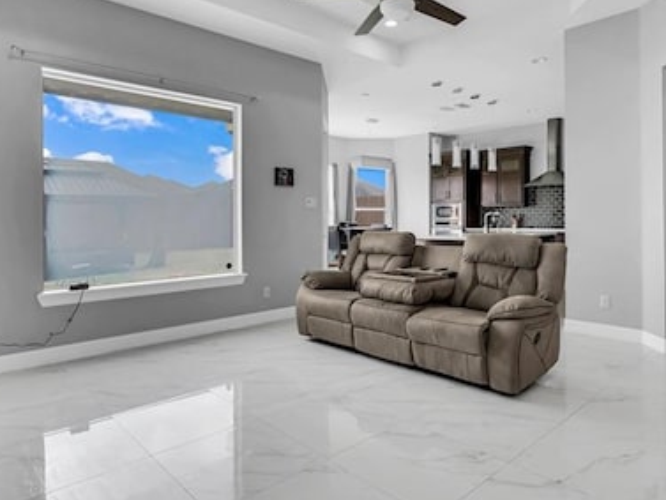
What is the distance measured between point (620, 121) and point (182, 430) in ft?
13.9

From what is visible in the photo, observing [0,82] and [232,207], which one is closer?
[0,82]

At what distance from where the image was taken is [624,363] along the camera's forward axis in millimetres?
3744

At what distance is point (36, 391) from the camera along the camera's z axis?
3.26m

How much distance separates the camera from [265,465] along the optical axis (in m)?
2.32

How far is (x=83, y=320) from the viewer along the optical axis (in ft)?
13.1

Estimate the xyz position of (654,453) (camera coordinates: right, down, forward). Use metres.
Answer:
(1.52, 0.95, 2.37)

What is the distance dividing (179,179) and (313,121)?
1.73 meters

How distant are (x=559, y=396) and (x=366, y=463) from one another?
4.85 ft

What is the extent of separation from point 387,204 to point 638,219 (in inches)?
269

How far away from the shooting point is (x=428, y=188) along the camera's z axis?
33.1ft

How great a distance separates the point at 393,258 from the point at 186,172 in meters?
2.08

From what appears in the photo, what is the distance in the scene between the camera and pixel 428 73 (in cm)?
592

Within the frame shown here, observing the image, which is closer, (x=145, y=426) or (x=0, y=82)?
(x=145, y=426)

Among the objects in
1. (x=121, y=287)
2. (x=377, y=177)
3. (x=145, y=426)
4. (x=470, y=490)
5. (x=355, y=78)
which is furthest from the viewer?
(x=377, y=177)

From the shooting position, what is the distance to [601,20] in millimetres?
4237

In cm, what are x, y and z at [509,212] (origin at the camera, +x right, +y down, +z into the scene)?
(343, -75, 948)

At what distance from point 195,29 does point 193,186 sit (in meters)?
1.45

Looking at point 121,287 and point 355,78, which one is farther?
point 355,78

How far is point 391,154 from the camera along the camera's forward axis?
1082cm

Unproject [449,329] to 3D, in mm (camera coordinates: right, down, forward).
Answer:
(768, 511, 3271)

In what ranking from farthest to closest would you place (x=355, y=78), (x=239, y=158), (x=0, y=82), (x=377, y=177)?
(x=377, y=177)
(x=355, y=78)
(x=239, y=158)
(x=0, y=82)

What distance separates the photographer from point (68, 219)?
12.8 ft
